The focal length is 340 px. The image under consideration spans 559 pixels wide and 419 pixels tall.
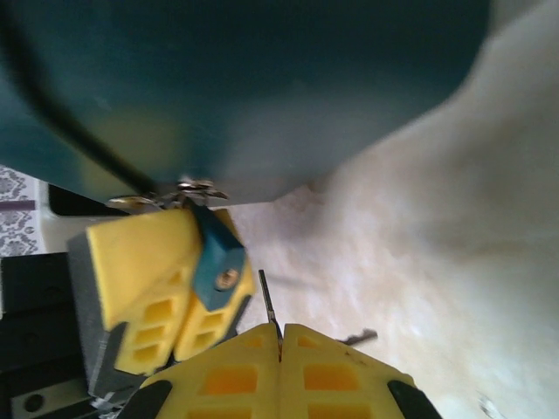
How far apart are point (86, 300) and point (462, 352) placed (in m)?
0.119

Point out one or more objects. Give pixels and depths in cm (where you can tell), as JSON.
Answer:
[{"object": "small blue padlock", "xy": [218, 255], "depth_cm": 10.0}, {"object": "thin key", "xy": [267, 301]}, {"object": "blue painted tin", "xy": [244, 87]}]

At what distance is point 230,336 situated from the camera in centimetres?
14.2

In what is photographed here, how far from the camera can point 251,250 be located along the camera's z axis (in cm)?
33.4

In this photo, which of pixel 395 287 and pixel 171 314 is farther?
pixel 395 287

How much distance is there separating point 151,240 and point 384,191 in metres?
0.081

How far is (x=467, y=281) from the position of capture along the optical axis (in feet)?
0.320

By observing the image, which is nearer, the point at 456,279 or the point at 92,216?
the point at 456,279

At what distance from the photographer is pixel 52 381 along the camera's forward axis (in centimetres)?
13.1

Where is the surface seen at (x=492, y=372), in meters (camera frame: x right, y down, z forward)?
(0.059, 0.045, 0.095)

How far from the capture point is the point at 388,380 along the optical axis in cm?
6.4

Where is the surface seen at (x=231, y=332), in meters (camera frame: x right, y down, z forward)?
(-0.020, 0.049, 0.141)

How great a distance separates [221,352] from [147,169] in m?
0.050

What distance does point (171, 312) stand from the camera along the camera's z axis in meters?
0.109

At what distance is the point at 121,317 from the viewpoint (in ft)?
0.313

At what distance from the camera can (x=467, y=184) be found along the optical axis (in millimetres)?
92

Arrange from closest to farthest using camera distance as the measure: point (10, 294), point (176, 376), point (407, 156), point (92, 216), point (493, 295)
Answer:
point (176, 376)
point (493, 295)
point (407, 156)
point (10, 294)
point (92, 216)

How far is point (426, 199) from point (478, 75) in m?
0.038
